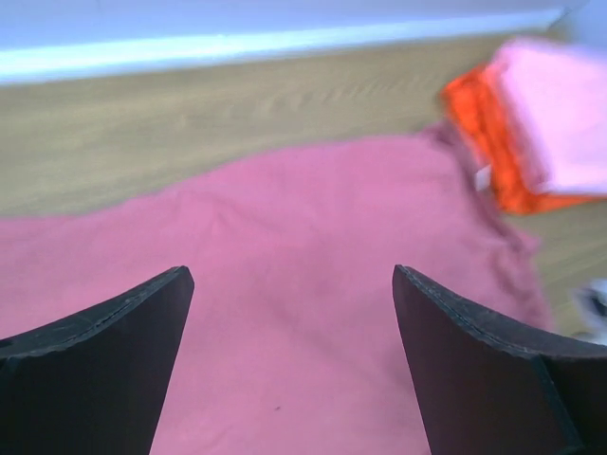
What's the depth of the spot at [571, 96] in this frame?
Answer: About 50.0 cm from the camera.
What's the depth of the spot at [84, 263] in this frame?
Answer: About 34.1 cm from the camera.
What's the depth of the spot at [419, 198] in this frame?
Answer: About 45.9 cm from the camera.
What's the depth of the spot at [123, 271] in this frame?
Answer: About 34.9 cm from the camera.
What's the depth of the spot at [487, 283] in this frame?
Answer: About 46.3 cm from the camera.
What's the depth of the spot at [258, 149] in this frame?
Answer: About 41.1 cm from the camera.
